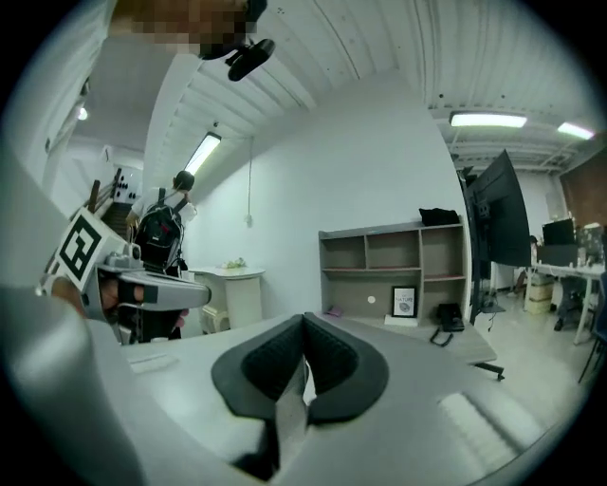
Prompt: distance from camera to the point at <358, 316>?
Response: About 910 millimeters

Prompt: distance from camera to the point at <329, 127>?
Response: About 1087 millimeters

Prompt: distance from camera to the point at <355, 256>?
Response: About 953 millimeters

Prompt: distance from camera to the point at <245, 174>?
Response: About 1770 millimeters

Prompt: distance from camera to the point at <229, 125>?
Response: About 1536 millimeters

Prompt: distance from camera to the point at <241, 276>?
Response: About 964 millimeters

